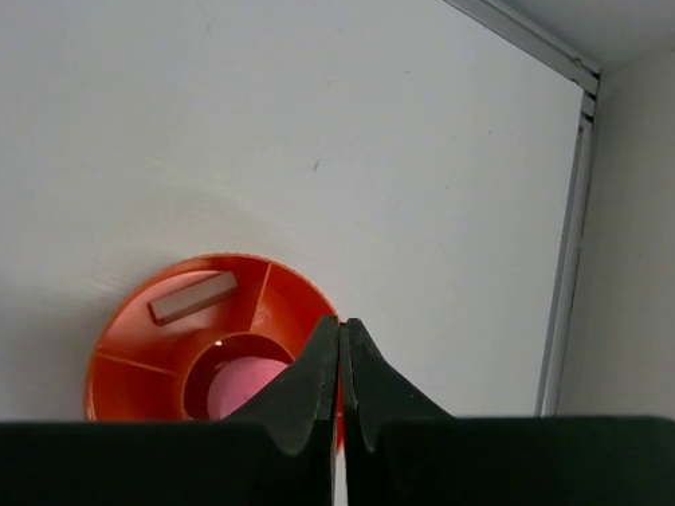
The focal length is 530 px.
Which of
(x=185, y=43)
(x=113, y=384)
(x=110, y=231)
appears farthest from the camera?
(x=185, y=43)

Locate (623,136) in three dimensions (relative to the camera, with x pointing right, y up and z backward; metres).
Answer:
(0.327, 0.134, -0.593)

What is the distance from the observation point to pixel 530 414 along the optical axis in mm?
491

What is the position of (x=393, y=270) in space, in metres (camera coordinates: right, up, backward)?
(0.048, -0.015, -0.448)

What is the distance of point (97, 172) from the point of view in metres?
0.362

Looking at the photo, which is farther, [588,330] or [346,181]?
[588,330]

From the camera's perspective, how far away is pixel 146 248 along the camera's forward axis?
369 millimetres

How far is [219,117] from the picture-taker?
402 mm

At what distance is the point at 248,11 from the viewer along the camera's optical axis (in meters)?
0.424

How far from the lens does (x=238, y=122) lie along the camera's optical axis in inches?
16.06

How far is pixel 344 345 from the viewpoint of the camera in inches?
4.56

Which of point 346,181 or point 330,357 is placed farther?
point 346,181

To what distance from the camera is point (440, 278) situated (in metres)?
0.467

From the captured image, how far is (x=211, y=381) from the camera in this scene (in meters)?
0.261

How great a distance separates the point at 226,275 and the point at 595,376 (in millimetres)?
401

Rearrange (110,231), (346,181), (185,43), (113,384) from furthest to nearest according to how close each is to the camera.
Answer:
(346,181)
(185,43)
(110,231)
(113,384)

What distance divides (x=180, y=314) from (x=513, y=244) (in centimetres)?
32.5

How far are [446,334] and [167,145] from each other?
0.276 metres

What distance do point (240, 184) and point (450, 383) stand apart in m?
0.244

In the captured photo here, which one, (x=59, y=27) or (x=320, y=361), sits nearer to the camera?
(x=320, y=361)

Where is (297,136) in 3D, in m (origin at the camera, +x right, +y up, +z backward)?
(-0.032, 0.094, -0.427)

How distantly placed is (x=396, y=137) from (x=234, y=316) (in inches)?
9.04

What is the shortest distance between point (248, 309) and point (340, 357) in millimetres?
218
